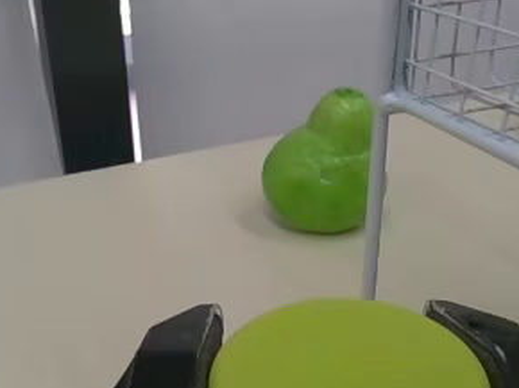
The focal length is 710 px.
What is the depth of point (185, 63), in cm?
66.2
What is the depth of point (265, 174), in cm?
44.5
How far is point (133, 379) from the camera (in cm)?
7.5
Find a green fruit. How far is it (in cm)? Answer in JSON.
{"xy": [317, 167], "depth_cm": 41.2}
